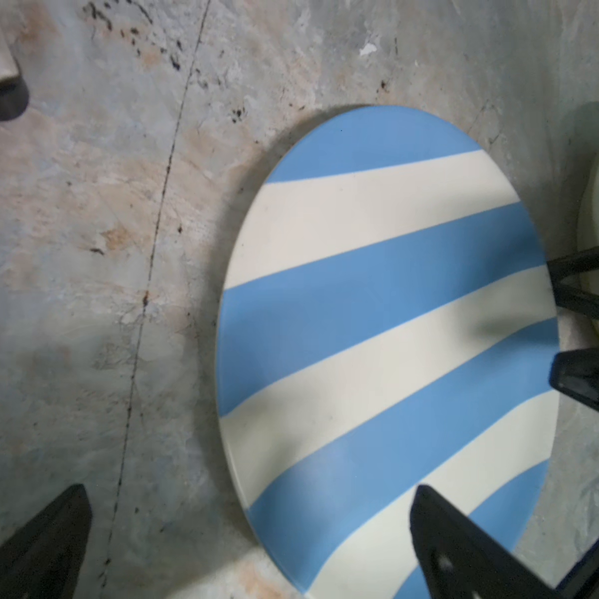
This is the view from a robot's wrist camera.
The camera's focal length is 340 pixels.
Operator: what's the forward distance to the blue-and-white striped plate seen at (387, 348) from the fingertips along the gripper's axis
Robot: 2.2 in.
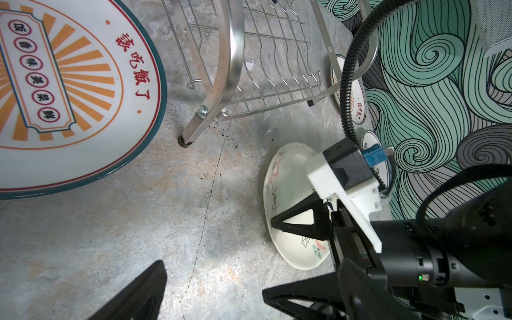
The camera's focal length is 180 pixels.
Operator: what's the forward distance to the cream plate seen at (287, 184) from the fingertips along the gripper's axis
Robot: 8.1 in.
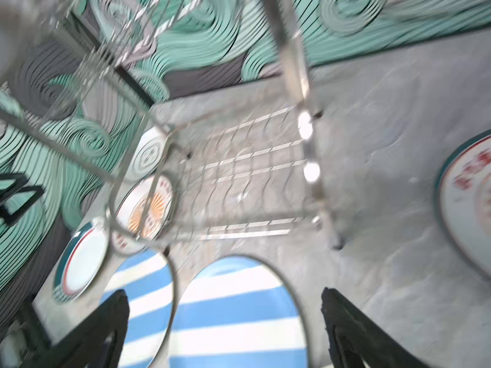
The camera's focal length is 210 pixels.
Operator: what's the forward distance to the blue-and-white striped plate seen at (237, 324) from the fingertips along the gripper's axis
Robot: 4.5 in.
